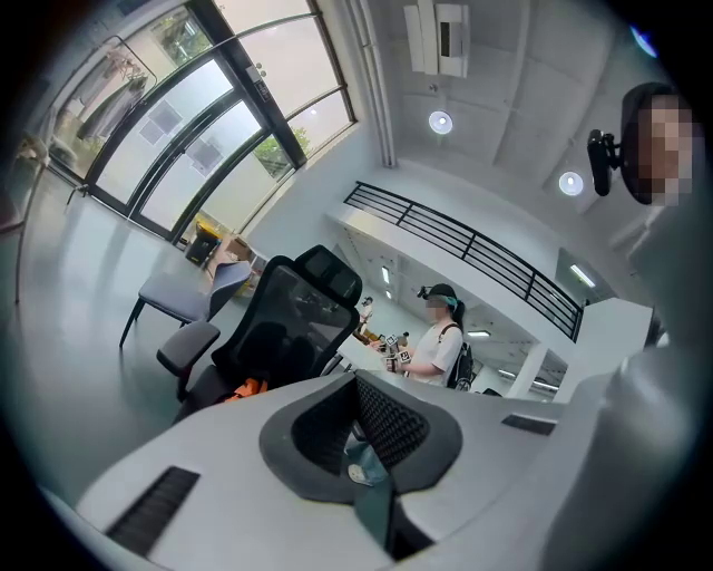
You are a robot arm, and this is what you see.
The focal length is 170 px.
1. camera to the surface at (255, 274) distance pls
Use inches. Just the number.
103.9
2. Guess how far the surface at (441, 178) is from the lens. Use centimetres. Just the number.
353.2
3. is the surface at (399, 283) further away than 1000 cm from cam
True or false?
false
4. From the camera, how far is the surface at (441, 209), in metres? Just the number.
3.344
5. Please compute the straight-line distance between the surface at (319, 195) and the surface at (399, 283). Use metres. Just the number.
3.639
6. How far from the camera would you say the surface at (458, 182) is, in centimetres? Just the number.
335.4
